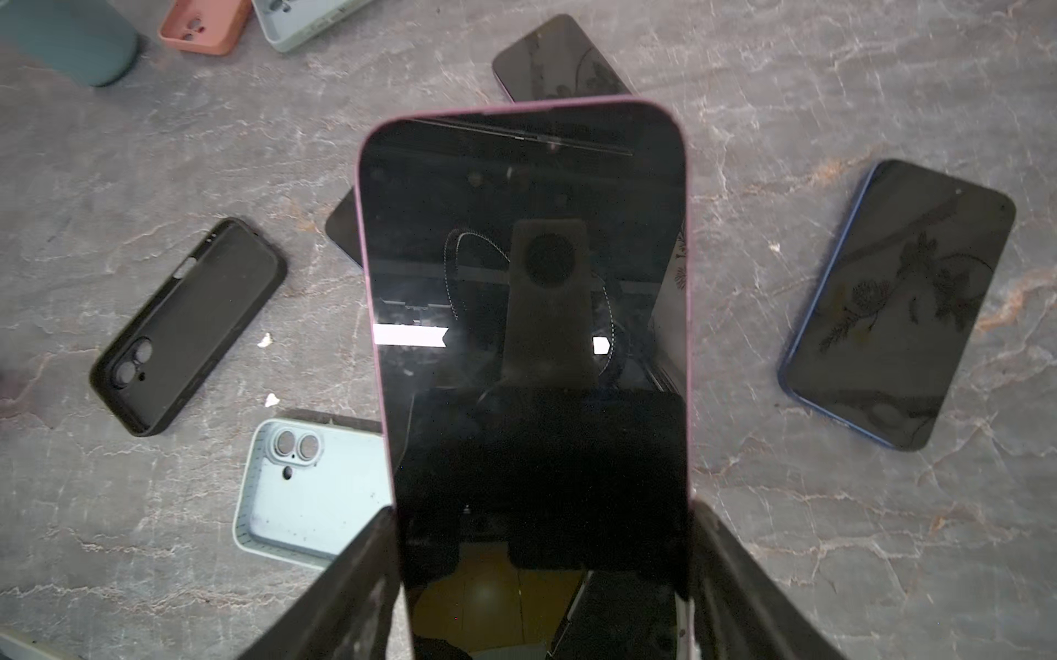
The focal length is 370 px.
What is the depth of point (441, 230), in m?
0.083
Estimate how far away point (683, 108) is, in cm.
25.8
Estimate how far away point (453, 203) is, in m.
0.082
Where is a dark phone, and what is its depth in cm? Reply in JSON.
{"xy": [878, 345], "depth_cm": 19.9}
